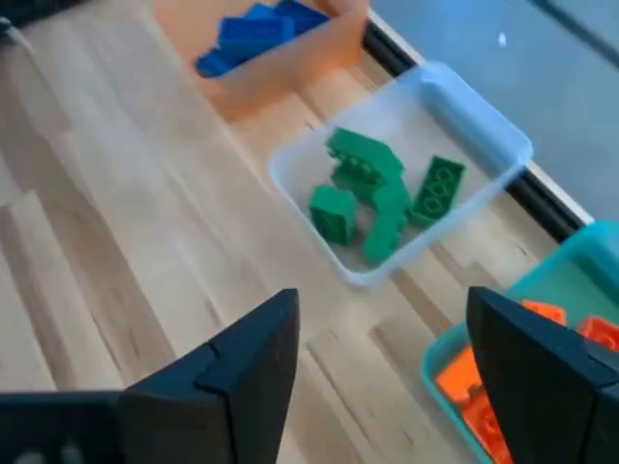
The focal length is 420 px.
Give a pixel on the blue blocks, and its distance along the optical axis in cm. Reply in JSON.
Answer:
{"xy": [257, 29], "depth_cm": 41.2}

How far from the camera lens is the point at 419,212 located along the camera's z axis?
1.184 feet

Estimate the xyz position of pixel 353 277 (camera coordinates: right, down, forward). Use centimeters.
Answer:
(3.7, 3.7, 33.9)

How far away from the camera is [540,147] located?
1.357 m

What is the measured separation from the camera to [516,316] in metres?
0.082

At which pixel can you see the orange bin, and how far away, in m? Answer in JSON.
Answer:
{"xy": [342, 45], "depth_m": 0.426}

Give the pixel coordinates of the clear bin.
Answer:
(484,123)

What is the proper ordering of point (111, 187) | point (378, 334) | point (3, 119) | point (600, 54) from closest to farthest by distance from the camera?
point (378, 334) → point (111, 187) → point (3, 119) → point (600, 54)

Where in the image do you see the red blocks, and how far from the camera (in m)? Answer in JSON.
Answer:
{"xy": [458, 375], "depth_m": 0.286}

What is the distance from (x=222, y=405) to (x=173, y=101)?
44.2cm

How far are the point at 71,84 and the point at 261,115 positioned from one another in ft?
0.702

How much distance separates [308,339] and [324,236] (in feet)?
0.286

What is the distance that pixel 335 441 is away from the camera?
1.013 feet

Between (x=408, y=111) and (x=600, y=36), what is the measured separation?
1690 mm

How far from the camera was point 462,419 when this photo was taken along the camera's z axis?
297mm

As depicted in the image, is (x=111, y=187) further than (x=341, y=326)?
Yes

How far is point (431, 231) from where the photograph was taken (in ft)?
1.110

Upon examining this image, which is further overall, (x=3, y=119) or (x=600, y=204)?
(x=600, y=204)

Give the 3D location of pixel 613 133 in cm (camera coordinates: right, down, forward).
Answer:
(106.1, -34.6, 136.0)

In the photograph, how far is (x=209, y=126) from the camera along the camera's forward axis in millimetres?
434

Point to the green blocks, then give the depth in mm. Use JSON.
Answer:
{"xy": [378, 195], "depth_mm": 341}

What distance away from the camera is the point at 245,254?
1.228 ft
